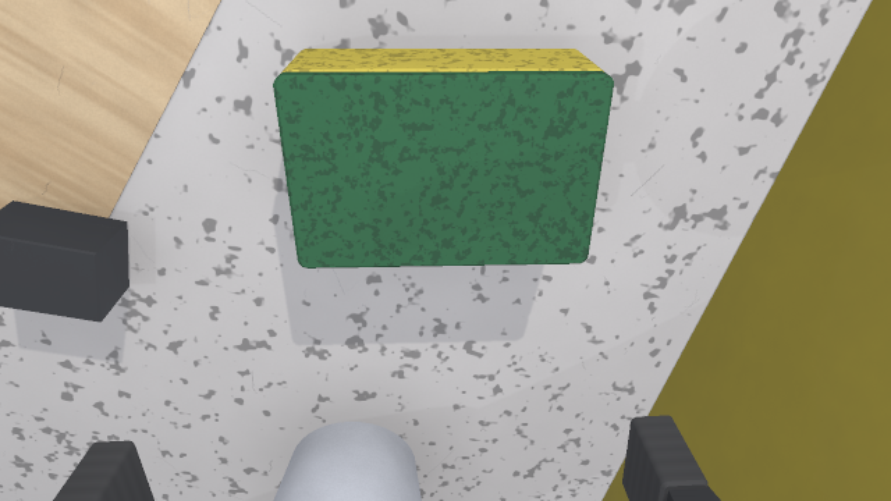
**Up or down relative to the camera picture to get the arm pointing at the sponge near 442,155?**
up

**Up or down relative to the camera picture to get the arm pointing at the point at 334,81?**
up

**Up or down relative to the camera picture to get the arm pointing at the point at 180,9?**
up

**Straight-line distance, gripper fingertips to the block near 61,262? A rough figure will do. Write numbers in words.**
one hundred fifty-one millimetres

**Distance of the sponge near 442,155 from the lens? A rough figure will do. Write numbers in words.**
one hundred sixty-three millimetres

